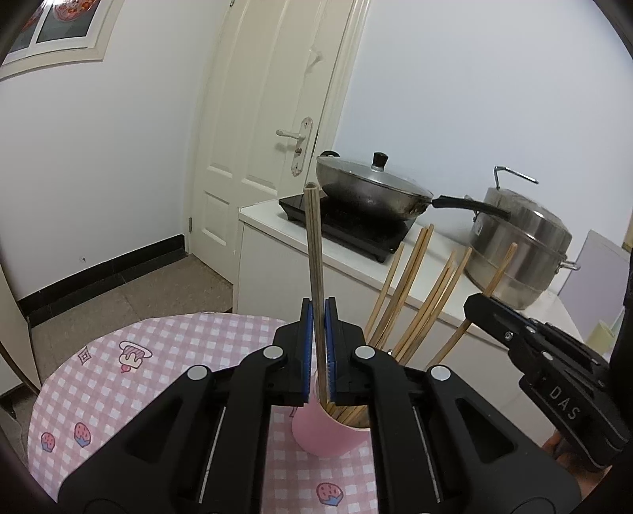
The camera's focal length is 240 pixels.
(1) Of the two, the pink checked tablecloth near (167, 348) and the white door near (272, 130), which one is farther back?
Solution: When the pink checked tablecloth near (167, 348) and the white door near (272, 130) are compared by camera distance, the farther is the white door.
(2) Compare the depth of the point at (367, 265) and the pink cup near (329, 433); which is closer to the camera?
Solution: The nearer to the camera, of the point at (367, 265) and the pink cup near (329, 433), is the pink cup near (329, 433).
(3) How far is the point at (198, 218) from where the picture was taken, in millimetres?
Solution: The point at (198, 218) appears at a camera distance of 1455 millimetres.
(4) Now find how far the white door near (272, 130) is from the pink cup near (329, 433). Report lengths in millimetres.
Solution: The Euclidean distance from the pink cup near (329, 433) to the white door near (272, 130) measures 1097 millimetres.
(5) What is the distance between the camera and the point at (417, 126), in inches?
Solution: The distance from the camera to the point at (417, 126) is 28.2 inches.
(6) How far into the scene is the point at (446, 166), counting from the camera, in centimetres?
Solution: The camera sees the point at (446, 166) at a depth of 71.2 centimetres.
